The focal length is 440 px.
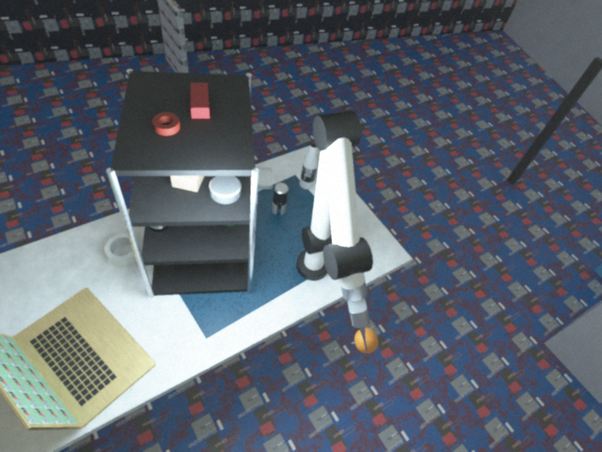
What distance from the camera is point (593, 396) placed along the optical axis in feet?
7.173

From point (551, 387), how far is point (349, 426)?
1.064m

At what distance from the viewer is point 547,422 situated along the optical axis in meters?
2.083

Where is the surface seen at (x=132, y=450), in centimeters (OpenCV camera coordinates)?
(-69.8, 93.0, 181.1)

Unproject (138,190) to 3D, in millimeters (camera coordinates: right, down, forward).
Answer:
(-434, -94, 1166)

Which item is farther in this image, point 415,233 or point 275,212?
point 415,233

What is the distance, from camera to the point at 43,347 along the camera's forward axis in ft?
4.163

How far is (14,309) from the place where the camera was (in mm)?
1339

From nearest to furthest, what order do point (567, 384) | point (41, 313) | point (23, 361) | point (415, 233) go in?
point (23, 361), point (41, 313), point (567, 384), point (415, 233)

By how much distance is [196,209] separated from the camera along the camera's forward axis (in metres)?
1.153

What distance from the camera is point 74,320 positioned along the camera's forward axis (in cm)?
132.8

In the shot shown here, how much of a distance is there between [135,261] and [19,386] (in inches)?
20.02

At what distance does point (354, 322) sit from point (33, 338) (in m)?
0.943

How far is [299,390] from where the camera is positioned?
203.5cm

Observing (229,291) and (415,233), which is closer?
(229,291)

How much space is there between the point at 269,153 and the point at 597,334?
2.094 m

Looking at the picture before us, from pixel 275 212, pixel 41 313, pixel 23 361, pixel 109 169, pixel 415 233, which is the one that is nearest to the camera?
pixel 109 169

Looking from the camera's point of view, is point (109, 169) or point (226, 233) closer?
point (109, 169)

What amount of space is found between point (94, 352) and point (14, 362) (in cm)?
19.7

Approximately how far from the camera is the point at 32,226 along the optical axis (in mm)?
2391

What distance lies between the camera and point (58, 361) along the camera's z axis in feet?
4.102

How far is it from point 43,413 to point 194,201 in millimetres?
628

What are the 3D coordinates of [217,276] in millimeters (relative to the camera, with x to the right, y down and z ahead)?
(-280, 169, 1468)
